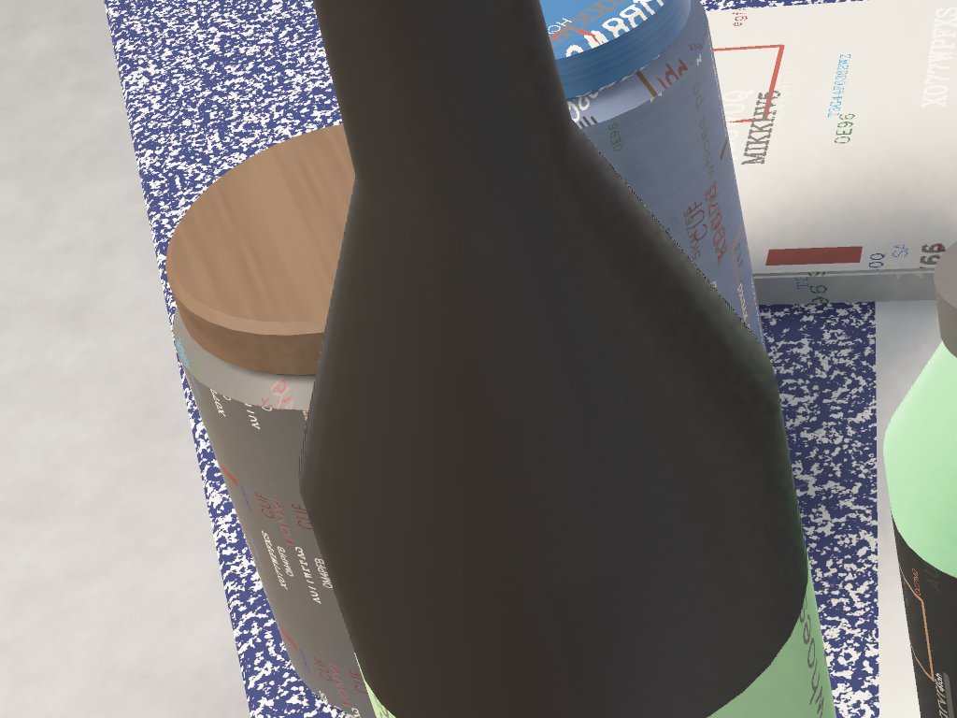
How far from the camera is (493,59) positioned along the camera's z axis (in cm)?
31.8

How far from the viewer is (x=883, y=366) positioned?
2.158 feet

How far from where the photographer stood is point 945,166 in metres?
0.707

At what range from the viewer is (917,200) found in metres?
0.697

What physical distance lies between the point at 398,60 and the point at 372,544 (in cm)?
7.6

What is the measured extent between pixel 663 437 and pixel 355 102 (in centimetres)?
6.5

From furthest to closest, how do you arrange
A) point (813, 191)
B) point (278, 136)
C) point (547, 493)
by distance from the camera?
1. point (278, 136)
2. point (813, 191)
3. point (547, 493)

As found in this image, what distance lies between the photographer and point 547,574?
0.341 m

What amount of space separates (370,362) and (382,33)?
52mm

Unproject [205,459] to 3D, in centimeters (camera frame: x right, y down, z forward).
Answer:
(-7.9, 2.9, 69.0)

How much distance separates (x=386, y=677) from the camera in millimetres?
372

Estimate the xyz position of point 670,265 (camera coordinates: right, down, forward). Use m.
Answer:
(0.028, -0.014, 0.349)

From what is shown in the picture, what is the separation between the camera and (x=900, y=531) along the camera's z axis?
1.587ft

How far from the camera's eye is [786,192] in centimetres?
71.4

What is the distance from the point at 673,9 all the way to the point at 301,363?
5.23 inches

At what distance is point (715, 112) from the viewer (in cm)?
59.7

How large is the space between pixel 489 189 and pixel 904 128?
42.2 cm

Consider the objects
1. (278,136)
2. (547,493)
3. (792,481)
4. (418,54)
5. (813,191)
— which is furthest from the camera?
(278,136)

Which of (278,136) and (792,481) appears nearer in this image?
(792,481)

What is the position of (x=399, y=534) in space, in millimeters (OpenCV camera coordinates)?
(-11, 25, 347)

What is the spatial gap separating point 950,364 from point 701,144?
145 mm

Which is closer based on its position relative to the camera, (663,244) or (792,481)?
(663,244)

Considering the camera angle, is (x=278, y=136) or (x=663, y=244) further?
(x=278, y=136)
